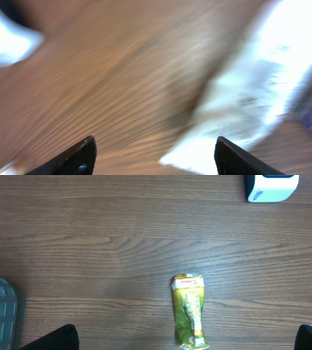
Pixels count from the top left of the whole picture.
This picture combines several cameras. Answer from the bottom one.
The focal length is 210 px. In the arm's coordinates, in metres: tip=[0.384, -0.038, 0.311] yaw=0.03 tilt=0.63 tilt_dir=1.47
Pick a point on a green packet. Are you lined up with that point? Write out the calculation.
Green packet: pixel (190, 312)
Spot straight below the gripper: (168, 307)
Gap right in the image ~ 0.038 m
Gap up in the image ~ -0.005 m
Image right, in the arm's axes = (cos(yaw), sin(yaw)) = (cos(0.03), sin(0.03)) = (1.000, 0.030)
Image up, in the arm's axes = (-sin(yaw), cos(yaw)) = (-0.030, 1.000)
Move = gap right * image right + gap up * image up = 0.038 * (1.000, 0.030) + (-0.005) * (-0.030, 1.000) = (0.038, -0.004) m
Goal = tip + move = (0.384, -0.038) + (0.038, -0.004) = (0.422, -0.042) m
Distance to move = sqrt(0.038**2 + (-0.004)**2) = 0.038 m
Lined up (within 0.02 m)? 0.038 >= 0.02, so no
